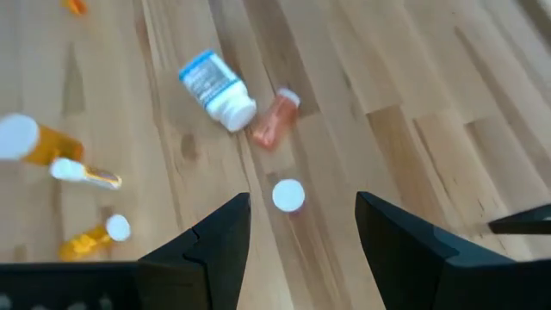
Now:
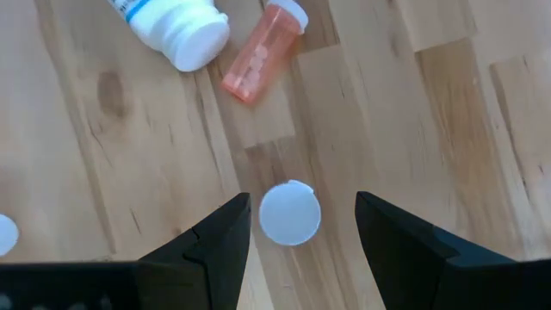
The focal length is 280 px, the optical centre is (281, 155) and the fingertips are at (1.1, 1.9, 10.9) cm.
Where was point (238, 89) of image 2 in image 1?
[262, 140]
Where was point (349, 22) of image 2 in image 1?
[325, 100]
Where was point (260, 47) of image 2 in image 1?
[273, 117]
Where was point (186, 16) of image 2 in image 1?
[234, 102]
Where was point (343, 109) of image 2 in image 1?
[325, 149]
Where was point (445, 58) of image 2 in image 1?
[385, 117]
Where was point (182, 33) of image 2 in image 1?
[231, 111]
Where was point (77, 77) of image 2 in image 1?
[171, 138]
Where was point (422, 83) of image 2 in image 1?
[371, 132]
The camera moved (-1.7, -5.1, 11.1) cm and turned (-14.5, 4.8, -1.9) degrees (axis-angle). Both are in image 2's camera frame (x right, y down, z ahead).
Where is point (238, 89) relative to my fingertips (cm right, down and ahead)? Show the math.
In image 1: (262, 140)
Lens distortion: small
With the camera's turn undone = (262, 140) rotated by (14.5, -4.8, 1.9) degrees = (238, 65)
Shift in y = 65 − 89 = -24 px
Pixels from centre = 65 − 155 = -90 px
Depth = (focal length × move down − pixels from centre × move ahead) / shift = (280 × (-5.1) − (-90) × 11.1) / (-24) = (-1428 − (-999)) / (-24) = -429 / (-24) = 17.9 cm
Right of the camera = (x − centre x) × depth / focal length = (238 − 281) × 17.9 / 280 = -2.7 cm
Down from the camera = (y − centre y) × depth / focal length = (89 − 155) × 17.9 / 280 = -4.2 cm
Offset = (right, down, depth) − fingertips = (-2.7, -4.2, 17.9) − (1.1, 1.9, 10.9) = (-3.8, -6.1, 7.0) cm
Would closing now pinch that exact spot? no
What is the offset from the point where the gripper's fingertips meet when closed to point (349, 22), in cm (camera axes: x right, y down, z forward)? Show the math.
In image 1: (325, 100)
Lens distortion: small
With the camera's turn undone = (325, 100) rotated by (14.5, -4.8, 1.9) degrees = (307, 23)
Shift in x = 307 − 349 = -42 px
Pixels from centre = 307 − 281 = 26 px
Depth = (focal length × move right − pixels from centre × move ahead) / shift = (280 × (-1.7) − 26 × 11.1) / (-42) = (-476 − 288.6) / (-42) = -764.6 / (-42) = 18.2 cm
Right of the camera = (x − centre x) × depth / focal length = (349 − 281) × 18.2 / 280 = 4.4 cm
Down from the camera = (y − centre y) × depth / focal length = (22 − 155) × 18.2 / 280 = -8.6 cm
Offset = (right, down, depth) − fingertips = (4.4, -8.6, 18.2) − (1.1, 1.9, 10.9) = (3.3, -10.5, 7.3) cm
Would closing now pinch that exact spot? no
